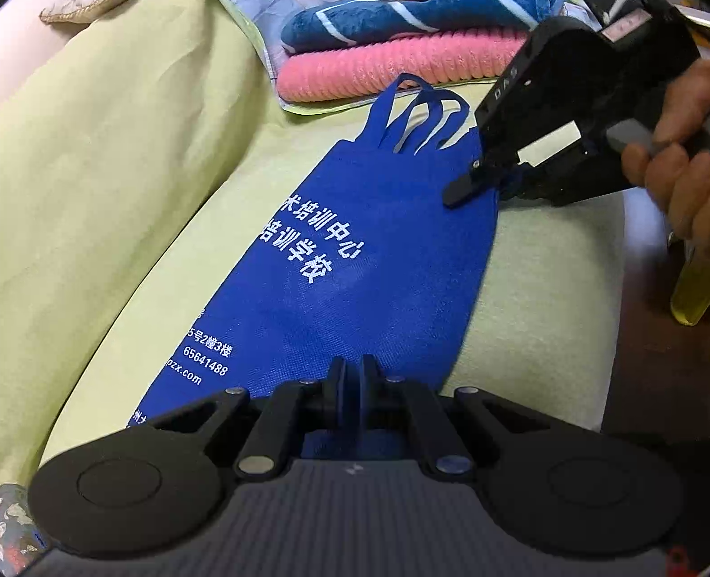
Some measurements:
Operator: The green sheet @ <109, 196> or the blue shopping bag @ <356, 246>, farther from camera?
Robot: The green sheet.
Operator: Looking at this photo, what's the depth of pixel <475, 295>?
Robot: 17.7 centimetres.
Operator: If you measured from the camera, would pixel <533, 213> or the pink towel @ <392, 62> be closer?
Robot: Pixel <533, 213>.
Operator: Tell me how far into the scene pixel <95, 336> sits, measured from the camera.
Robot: 38.5 centimetres.
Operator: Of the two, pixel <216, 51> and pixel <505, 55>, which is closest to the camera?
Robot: Pixel <505, 55>.
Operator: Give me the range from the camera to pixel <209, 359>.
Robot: 19.5 centimetres.
